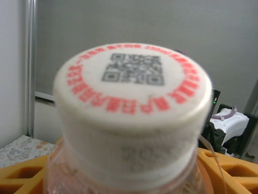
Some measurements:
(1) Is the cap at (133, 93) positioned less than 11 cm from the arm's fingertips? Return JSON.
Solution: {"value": true}
